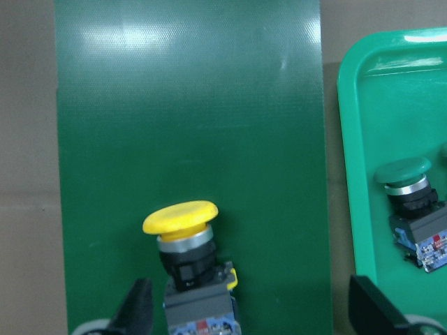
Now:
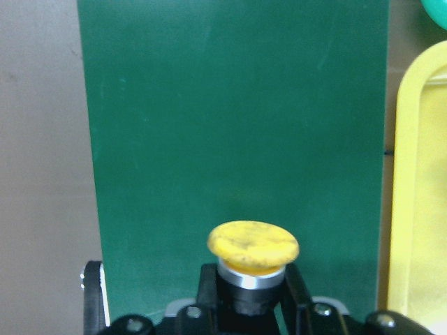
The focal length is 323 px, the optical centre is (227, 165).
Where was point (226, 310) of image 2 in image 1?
on the gripper
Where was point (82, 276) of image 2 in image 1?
out of view
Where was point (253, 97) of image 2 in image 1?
out of view
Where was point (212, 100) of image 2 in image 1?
out of view
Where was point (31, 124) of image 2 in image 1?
out of view
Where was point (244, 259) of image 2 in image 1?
moved
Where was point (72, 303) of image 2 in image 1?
out of view
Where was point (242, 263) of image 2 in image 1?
moved
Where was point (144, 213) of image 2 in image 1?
out of view
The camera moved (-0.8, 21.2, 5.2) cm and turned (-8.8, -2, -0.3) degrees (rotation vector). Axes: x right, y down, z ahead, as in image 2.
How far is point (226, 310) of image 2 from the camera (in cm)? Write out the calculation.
Same point in image 1: it moves with the camera, so can't triangulate
Estimated depth ~ 13.1 cm
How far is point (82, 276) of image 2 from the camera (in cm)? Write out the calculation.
Same point in image 1: out of view, so can't triangulate
Estimated depth ~ 20.7 cm
